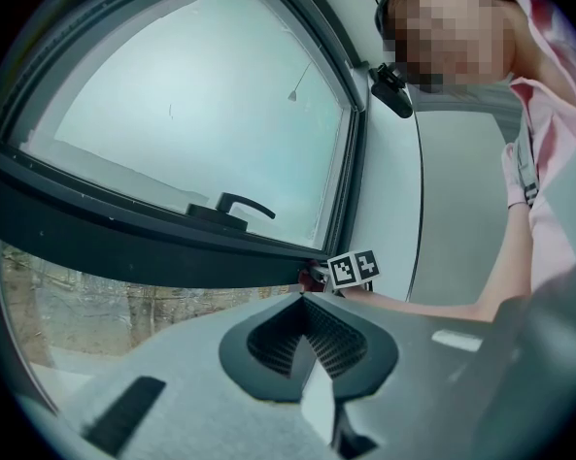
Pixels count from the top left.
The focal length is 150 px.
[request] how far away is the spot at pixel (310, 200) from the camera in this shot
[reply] Approx. 51.5 centimeters.
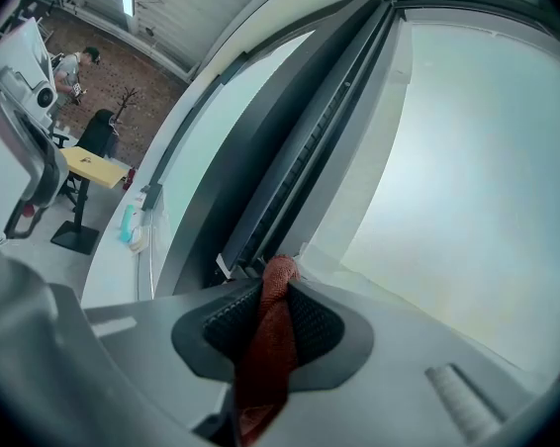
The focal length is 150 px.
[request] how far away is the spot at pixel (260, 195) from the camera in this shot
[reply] Approx. 14.5 centimeters.
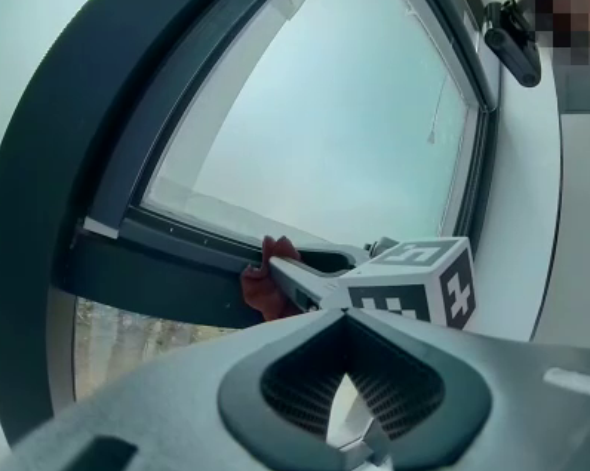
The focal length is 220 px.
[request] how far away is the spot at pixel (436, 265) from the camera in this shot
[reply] Approx. 11.2 centimeters.
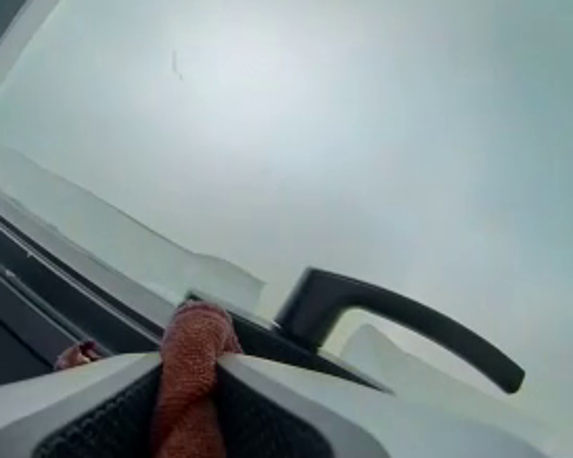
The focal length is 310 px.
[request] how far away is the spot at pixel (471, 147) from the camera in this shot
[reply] Approx. 21.6 centimeters.
